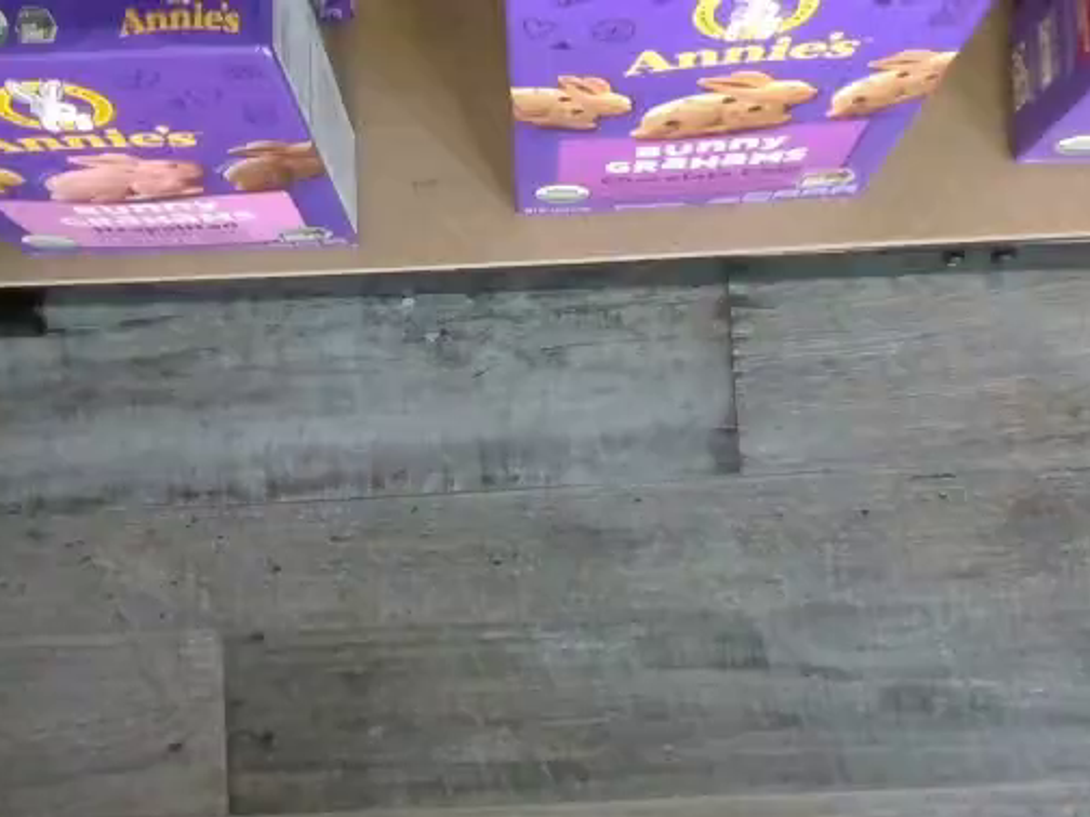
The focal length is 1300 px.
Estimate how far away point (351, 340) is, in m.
0.609
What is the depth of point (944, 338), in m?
0.590
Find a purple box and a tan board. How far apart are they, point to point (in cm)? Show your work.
Purple box: at (649, 102), depth: about 42.2 cm
Tan board: at (420, 59), depth: about 54.2 cm
Gap in the image plane: about 9.7 cm
Depth gap = 54.2 - 42.2 = 12.0 cm
Distance = sqrt(gap in the image plane^2 + depth gap^2) = sqrt(9.7^2 + 12.0^2) = 15.4 cm
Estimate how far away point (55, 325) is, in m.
0.620
